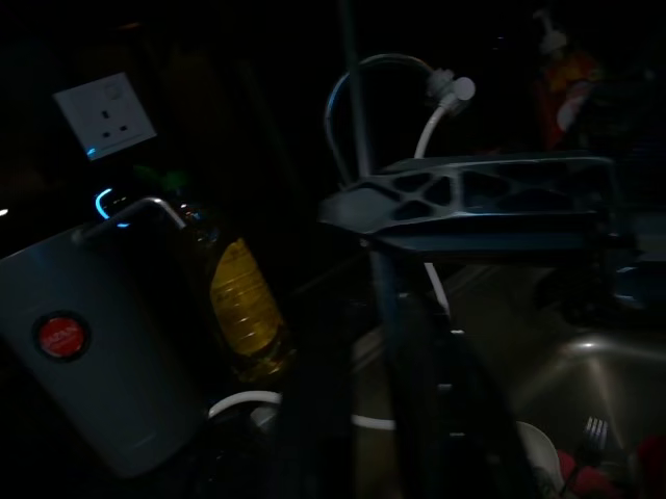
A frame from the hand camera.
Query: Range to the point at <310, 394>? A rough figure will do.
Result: The distance from the camera to the point at <310, 394> comes out to 7 centimeters.
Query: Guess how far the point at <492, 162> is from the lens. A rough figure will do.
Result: From the lens, the point at <492, 162> is about 10 centimeters away.
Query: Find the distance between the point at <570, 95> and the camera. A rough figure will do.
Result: The distance from the camera to the point at <570, 95> is 60 centimeters.
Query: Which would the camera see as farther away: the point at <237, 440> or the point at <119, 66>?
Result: Between the point at <237, 440> and the point at <119, 66>, the greater distance from the camera belongs to the point at <119, 66>.
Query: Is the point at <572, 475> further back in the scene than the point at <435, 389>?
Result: yes
